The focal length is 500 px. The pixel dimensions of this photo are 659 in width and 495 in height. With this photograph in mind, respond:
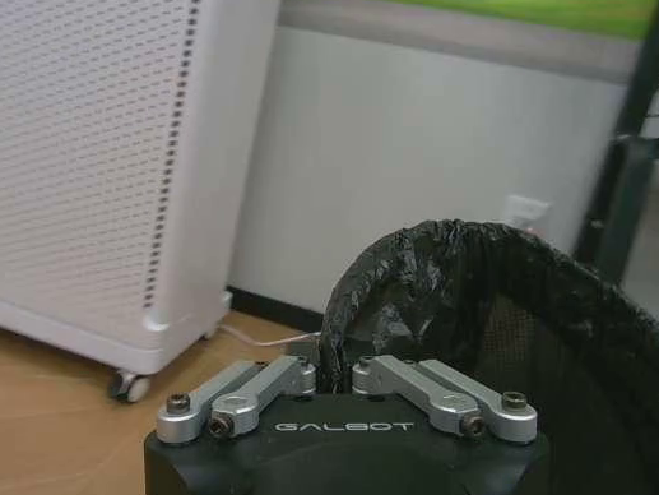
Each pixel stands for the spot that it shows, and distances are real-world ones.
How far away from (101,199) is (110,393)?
30.5 cm

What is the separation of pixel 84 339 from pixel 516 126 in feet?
3.042

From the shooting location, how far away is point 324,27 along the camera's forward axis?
3.621 feet

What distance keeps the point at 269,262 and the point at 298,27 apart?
0.550 m

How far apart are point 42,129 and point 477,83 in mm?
836

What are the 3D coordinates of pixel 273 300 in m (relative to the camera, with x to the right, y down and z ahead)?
(-0.139, 0.130, 1.239)

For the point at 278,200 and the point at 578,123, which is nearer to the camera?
the point at 578,123

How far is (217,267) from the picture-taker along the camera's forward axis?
95.8 cm

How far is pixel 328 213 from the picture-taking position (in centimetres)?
118.2

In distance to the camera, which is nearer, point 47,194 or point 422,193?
point 47,194

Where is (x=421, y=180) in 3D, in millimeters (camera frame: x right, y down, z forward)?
(203, -149, 1127)

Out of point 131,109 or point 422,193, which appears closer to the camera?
point 131,109

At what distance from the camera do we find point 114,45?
0.695 metres

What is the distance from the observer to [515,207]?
43.06 inches

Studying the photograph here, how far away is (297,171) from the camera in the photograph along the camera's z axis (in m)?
1.177

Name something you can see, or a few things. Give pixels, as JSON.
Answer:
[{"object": "bin", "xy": [556, 345]}]

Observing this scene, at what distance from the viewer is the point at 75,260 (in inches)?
30.35

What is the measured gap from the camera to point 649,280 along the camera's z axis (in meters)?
1.079
